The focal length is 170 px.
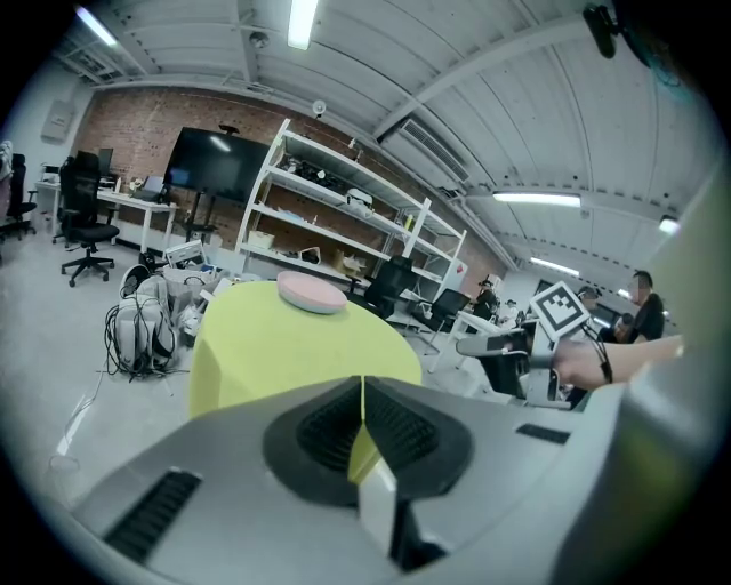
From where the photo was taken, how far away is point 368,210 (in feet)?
6.167

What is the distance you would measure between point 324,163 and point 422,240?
1664 millimetres

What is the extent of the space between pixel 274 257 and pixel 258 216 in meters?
0.806

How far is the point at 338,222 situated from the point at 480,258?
3864mm

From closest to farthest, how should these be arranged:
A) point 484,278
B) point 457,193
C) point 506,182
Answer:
point 506,182 < point 457,193 < point 484,278

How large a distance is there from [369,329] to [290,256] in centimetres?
160.6

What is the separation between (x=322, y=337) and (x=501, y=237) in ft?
17.087

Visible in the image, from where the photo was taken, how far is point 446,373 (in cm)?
196.1

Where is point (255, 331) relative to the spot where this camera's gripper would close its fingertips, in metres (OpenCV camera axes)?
(-0.232, 0.029, 0.211)

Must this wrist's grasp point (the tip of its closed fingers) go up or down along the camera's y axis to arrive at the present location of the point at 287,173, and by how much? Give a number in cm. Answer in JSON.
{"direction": "up", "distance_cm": 126.5}

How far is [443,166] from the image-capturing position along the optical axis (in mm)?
2116

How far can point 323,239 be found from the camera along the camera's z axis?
243.8 centimetres

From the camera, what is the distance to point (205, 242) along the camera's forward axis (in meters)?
1.827

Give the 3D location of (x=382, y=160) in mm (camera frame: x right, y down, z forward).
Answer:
(302, -2073, 2313)

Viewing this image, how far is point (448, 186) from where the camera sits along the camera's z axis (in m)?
2.460

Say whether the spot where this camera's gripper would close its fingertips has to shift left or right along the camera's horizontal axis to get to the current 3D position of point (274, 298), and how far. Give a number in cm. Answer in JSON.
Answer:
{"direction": "left", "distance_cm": 27.4}

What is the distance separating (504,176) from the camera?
1890 mm

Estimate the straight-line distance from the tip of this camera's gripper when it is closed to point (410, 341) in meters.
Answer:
2.585

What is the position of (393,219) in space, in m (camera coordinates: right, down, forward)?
(0.515, -1.219, 2.748)

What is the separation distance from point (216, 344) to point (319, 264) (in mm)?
1905

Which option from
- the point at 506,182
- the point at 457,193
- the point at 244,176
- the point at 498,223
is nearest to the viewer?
the point at 244,176

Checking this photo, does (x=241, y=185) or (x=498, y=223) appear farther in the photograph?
(x=498, y=223)

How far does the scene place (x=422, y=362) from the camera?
1992 mm

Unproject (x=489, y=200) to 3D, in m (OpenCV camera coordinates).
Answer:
(2.435, -1.771, 2.650)

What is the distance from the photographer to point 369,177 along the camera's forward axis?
6.243 ft

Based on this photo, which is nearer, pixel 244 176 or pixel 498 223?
pixel 244 176

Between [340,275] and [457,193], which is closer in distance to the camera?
[340,275]
